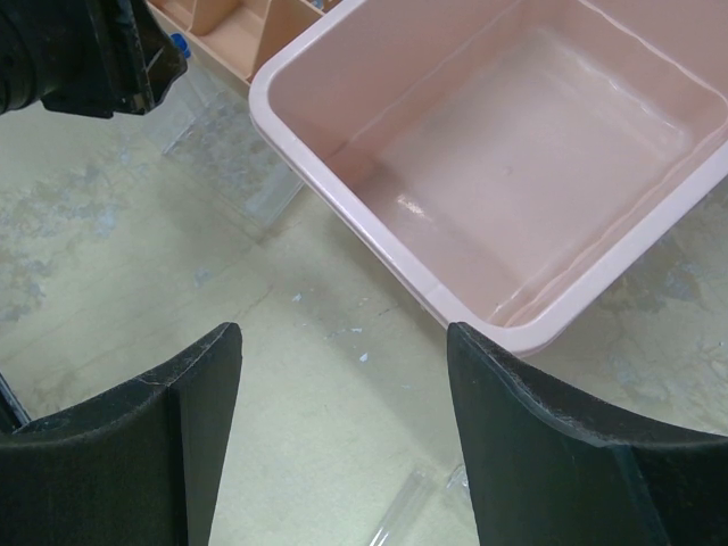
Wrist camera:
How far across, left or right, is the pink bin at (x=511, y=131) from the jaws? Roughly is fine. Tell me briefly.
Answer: Probably 135 mm right.
